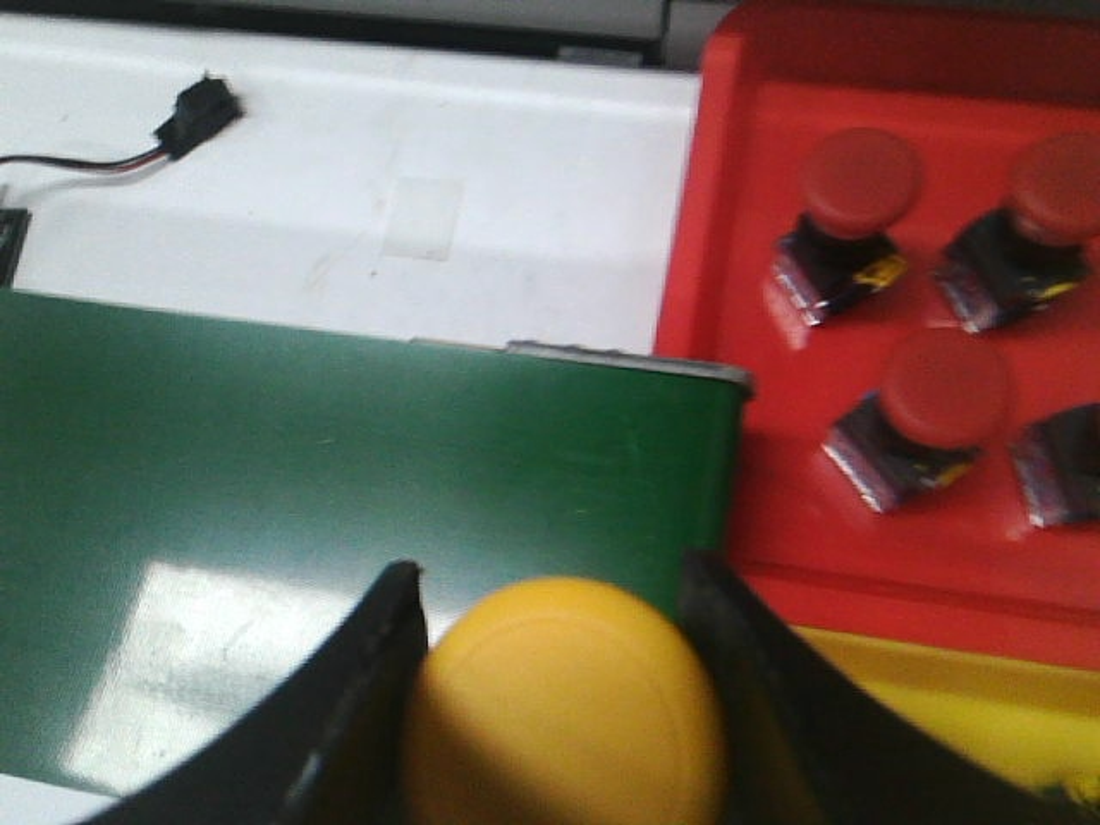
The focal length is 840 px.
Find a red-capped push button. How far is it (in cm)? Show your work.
Position in the image: (861, 176)
Endpoints: (861, 128), (861, 238)
Apparent size = 238 − 128 = 110 px
Actual size ≈ 3.6 cm
Distance from the camera = focal length × actual size ÷ apparent size = 840 × 3.6 ÷ 110 = 27.5 cm
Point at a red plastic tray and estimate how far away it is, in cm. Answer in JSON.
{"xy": [953, 571], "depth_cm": 29.6}
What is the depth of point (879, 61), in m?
0.358
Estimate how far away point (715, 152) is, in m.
0.337
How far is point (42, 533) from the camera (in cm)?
26.8
